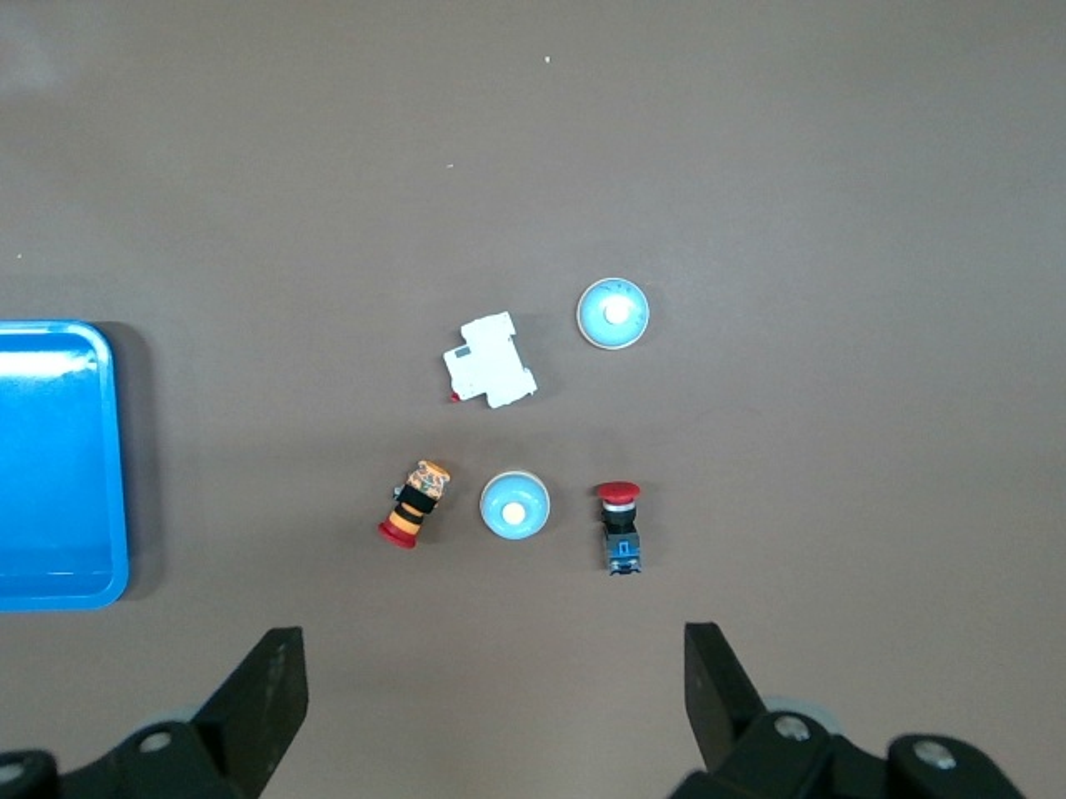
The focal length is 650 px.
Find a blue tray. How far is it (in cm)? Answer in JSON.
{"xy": [64, 561], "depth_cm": 60.7}
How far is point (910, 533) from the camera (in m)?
0.606
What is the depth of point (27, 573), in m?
0.606
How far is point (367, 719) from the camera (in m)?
0.625
